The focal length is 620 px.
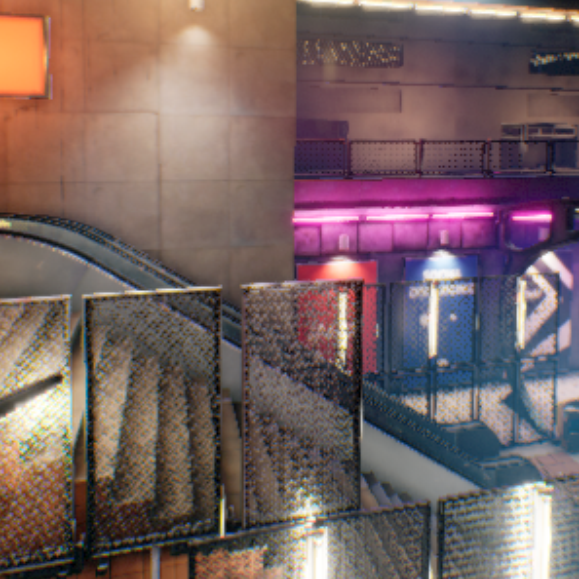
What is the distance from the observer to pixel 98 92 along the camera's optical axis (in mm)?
13277

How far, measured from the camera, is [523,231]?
67.7ft

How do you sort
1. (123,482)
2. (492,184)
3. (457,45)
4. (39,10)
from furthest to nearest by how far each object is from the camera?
(457,45)
(492,184)
(39,10)
(123,482)

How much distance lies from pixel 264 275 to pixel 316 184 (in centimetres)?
512

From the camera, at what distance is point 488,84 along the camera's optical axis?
40289mm

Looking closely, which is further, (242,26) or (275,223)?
(275,223)

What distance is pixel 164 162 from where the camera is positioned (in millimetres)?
13898

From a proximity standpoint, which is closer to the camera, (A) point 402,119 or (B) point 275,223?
(B) point 275,223

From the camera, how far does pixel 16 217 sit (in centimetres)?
1135

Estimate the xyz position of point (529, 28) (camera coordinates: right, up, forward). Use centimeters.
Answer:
(1690, 1840, 3979)

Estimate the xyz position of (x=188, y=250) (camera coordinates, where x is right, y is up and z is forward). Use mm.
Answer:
(-2212, 1013, 14502)

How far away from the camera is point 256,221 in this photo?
14.6 meters

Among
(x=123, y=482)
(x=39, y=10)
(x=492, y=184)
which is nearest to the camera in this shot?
(x=123, y=482)

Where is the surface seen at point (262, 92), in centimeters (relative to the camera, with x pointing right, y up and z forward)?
(-60, 457, 1386)

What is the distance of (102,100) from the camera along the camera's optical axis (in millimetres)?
13338

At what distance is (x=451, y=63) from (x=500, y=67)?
376cm

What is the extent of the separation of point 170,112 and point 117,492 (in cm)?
907

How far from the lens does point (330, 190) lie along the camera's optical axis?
19.1m

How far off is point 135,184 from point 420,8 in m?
15.9

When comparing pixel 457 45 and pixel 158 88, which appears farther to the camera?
pixel 457 45

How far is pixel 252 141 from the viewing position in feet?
46.3

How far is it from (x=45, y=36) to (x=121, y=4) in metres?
1.65

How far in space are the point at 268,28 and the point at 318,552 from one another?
35.8ft
